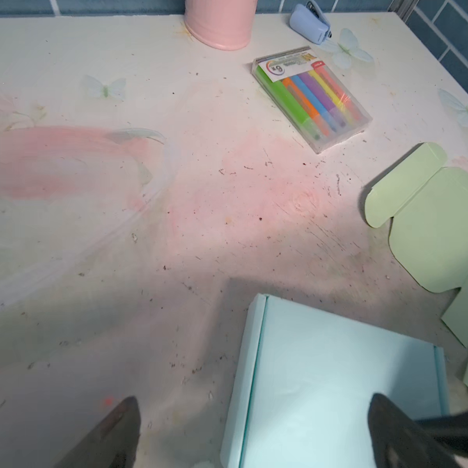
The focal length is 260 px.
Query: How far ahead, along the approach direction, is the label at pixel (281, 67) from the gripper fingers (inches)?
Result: The label at pixel (281, 67) is 13.6 in ahead.
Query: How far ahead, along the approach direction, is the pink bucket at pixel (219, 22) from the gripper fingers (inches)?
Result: The pink bucket at pixel (219, 22) is 14.0 in ahead.
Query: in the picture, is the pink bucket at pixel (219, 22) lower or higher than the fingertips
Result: In the picture, the pink bucket at pixel (219, 22) appears higher than the fingertips.
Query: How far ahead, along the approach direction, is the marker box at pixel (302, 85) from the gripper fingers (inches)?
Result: The marker box at pixel (302, 85) is 13.1 in ahead.
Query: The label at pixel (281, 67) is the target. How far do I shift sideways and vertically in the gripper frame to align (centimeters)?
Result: Aligning the claw with the label at pixel (281, 67) in the tool frame takes 4.3 cm right and 13.9 cm up.
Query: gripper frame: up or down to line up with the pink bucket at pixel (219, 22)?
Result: In the gripper's own frame, the vertical direction toward the pink bucket at pixel (219, 22) is up.
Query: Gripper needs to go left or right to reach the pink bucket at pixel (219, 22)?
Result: Left, as far as I can tell.
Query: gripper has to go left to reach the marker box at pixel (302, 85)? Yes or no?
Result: no
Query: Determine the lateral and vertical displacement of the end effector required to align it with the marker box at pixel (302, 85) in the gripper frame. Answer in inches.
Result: To line the gripper up with the marker box at pixel (302, 85) in its own frame, it should move 2.8 in right and 4.7 in up.
